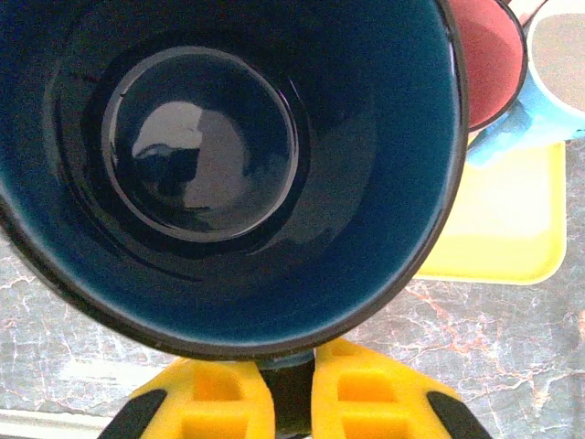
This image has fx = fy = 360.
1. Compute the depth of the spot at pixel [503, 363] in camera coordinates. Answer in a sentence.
The depth is 0.285 meters.
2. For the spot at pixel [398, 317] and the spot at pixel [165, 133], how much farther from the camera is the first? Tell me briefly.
0.162 meters more distance.
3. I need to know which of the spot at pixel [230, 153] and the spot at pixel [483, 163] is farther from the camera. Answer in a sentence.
The spot at pixel [483, 163] is further.
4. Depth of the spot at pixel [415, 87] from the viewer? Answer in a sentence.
I'd estimate 0.084 meters.
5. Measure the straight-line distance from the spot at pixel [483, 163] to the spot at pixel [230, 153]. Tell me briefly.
roughly 0.177 meters
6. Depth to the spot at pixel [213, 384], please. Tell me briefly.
Maybe 0.068 meters.
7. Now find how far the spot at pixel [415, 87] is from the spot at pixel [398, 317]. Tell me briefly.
Best guess: 0.241 meters.
